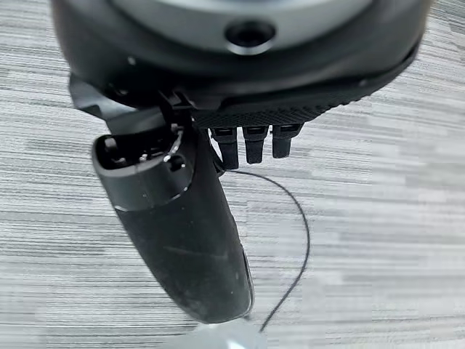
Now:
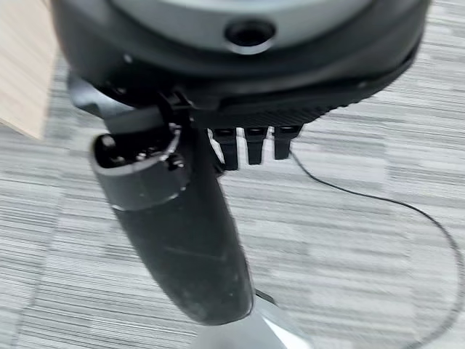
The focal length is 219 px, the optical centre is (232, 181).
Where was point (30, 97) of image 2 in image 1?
out of view
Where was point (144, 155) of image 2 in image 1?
moved
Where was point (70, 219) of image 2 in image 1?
out of view
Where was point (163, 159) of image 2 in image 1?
moved
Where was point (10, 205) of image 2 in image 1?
out of view
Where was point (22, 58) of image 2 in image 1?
out of view
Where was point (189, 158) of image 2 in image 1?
on the gripper
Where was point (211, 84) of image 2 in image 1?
on the gripper
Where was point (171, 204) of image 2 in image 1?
on the gripper
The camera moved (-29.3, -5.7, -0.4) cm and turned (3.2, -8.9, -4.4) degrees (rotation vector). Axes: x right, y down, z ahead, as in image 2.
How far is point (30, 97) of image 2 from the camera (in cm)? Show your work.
Match in image 1: out of view, so can't triangulate
Depth by eye ≈ 78.8 cm
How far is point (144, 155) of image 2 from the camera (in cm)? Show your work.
Match in image 1: it moved, so can't triangulate
Depth by eye ≈ 8.1 cm
